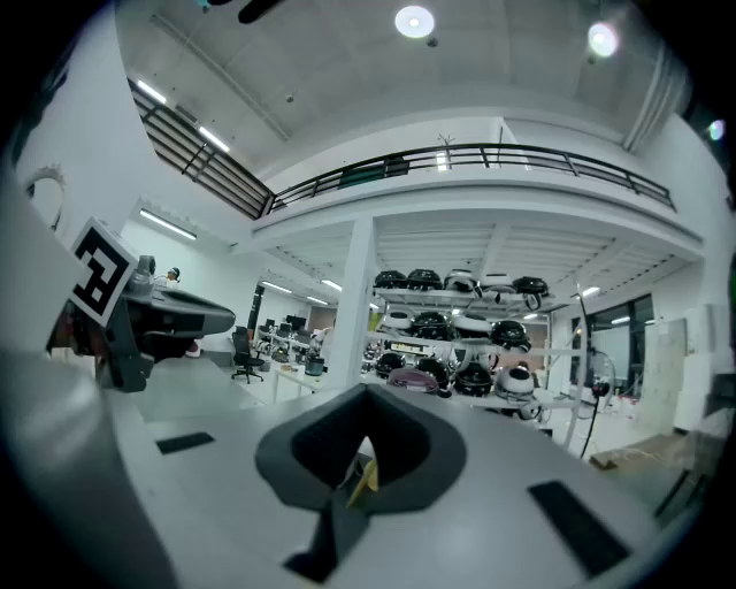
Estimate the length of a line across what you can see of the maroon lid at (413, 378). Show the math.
True size ≈ 24.8 cm
Edges: (390, 374), (438, 384)
Size in pixels = √((438 - 390)² + (384 - 374)²) = 49 px
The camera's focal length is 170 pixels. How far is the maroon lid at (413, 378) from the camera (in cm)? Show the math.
Distance = focal length × true size / size in pixels = 170 × 24.8 / 49 = 86.0 cm
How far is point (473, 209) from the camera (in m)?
1.372
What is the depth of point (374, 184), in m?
1.750
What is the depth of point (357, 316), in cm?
154.1
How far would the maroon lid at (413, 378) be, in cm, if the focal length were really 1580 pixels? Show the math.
Distance = focal length × true size / size in pixels = 1580 × 24.8 / 49 = 799.7 cm
